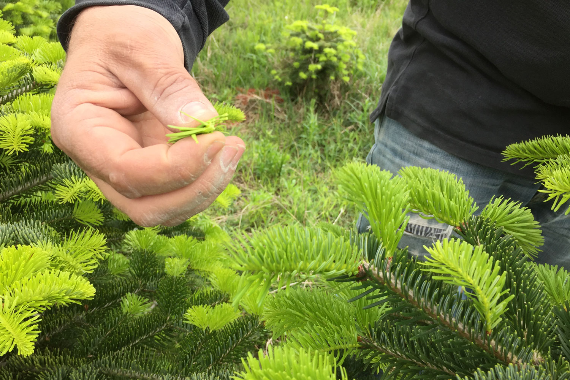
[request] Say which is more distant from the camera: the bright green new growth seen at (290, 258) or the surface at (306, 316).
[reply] The surface at (306, 316).
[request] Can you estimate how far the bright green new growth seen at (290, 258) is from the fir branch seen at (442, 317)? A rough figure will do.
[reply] 11 cm.
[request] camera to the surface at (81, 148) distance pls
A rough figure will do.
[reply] 45 cm.
